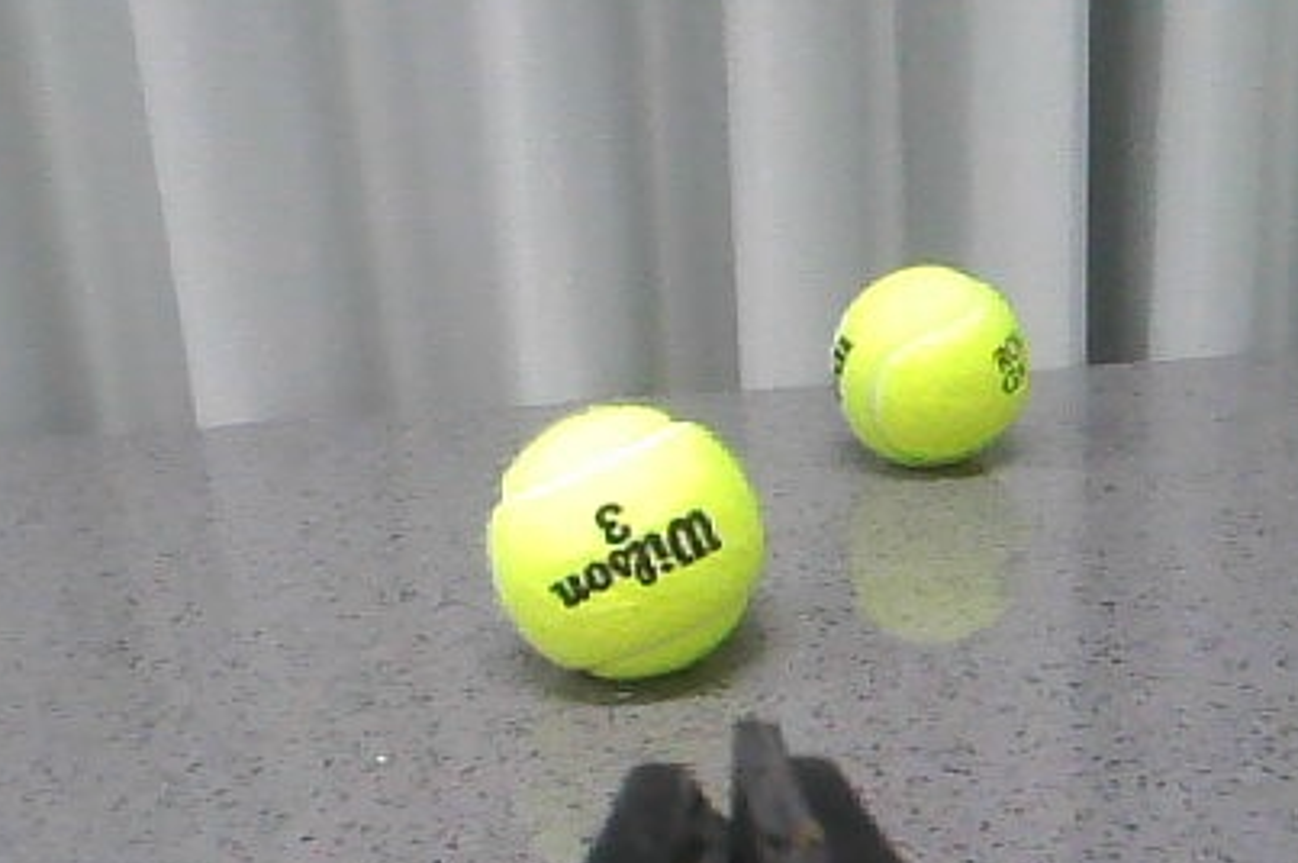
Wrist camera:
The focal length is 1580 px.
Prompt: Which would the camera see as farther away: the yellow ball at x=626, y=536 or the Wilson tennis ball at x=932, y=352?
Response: Wilson tennis ball

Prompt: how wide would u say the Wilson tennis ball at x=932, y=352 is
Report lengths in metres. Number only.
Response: 0.064

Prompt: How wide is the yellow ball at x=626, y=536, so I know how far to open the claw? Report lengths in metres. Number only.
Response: 0.064

